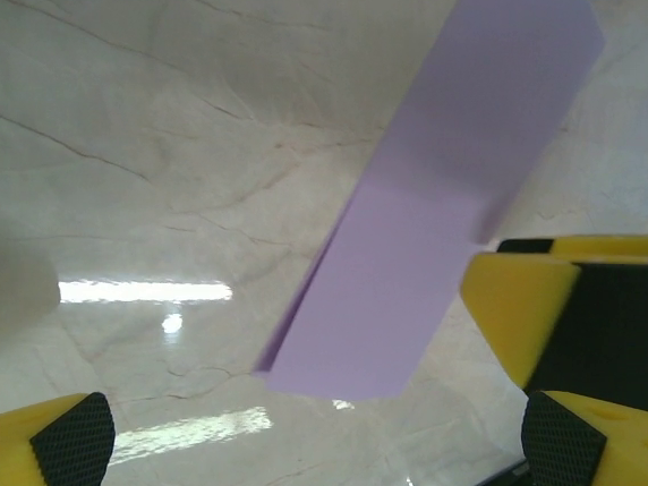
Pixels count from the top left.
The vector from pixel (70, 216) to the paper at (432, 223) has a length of 137 millimetres.
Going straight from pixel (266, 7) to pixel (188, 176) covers 46 millimetres.
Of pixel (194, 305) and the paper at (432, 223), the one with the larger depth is the paper at (432, 223).
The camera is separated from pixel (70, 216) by 100 millimetres.
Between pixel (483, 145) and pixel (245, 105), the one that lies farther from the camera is pixel (483, 145).
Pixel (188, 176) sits 114 millimetres from the camera.
